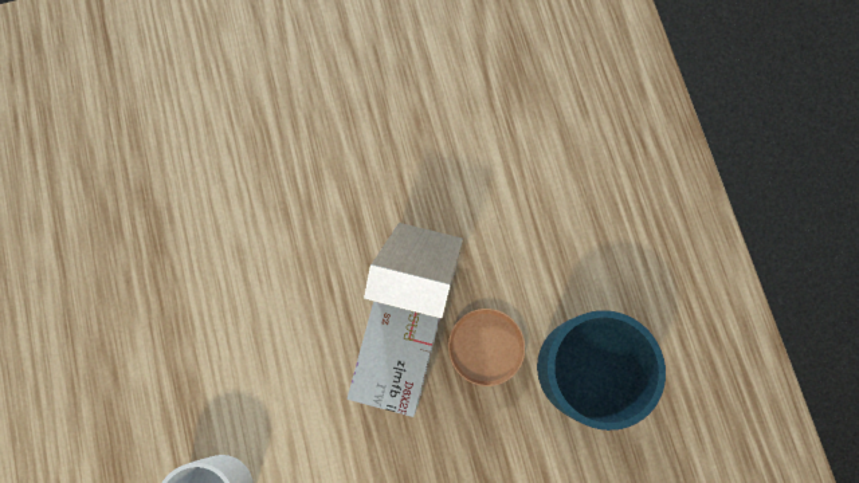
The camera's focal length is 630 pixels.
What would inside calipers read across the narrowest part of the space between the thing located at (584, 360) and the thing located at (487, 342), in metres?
0.011

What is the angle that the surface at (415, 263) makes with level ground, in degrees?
60

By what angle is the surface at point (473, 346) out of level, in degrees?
0

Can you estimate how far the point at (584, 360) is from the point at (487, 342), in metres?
0.072

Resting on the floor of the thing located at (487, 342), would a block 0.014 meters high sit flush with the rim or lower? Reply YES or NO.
NO.

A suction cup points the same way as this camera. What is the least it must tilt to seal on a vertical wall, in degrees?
79

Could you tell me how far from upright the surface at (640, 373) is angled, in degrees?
3

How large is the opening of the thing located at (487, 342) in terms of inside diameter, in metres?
0.055

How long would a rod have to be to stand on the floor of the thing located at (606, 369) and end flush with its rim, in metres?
0.048

